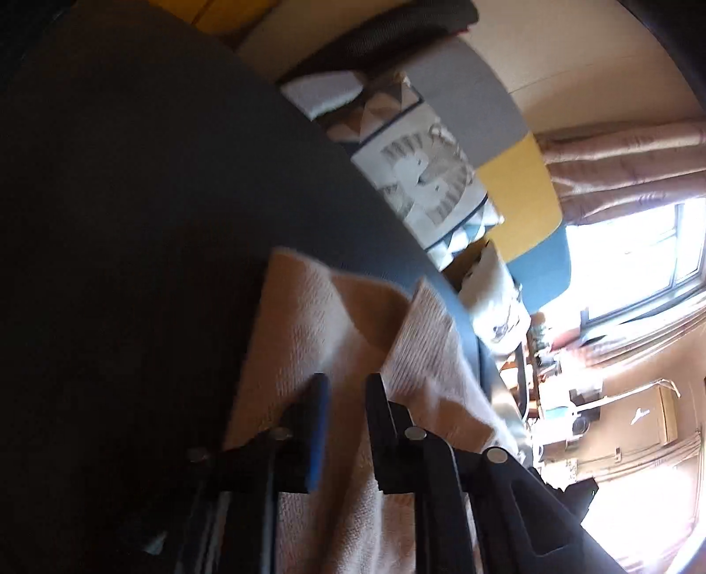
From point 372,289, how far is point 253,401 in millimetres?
103

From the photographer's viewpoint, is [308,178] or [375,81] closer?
[308,178]

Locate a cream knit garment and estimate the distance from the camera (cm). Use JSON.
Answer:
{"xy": [309, 318], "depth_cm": 12.8}

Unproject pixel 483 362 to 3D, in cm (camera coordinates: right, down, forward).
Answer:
(22.6, 8.9, 40.3)

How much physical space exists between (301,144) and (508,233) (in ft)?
2.710

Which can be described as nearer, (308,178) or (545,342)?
(308,178)

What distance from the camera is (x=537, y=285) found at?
3.054 ft

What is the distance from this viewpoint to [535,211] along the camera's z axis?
726mm

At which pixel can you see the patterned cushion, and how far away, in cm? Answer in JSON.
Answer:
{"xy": [428, 176], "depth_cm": 59.2}

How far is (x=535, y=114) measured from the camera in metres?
0.634

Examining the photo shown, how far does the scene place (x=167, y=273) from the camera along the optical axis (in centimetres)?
10.5

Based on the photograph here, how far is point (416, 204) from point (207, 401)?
2.127ft

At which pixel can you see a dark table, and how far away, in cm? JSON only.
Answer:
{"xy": [132, 176], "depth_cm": 9.7}

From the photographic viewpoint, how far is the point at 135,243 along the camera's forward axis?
0.095m

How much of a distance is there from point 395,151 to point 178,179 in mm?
563

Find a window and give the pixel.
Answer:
(631, 251)

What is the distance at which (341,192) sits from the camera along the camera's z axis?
228 mm

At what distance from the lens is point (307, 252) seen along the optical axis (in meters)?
0.175

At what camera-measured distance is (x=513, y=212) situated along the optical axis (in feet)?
2.397

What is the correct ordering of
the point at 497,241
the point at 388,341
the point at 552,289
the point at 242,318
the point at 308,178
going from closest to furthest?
1. the point at 242,318
2. the point at 388,341
3. the point at 308,178
4. the point at 497,241
5. the point at 552,289

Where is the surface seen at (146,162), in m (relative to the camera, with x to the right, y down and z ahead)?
(-0.112, -0.081, 0.103)
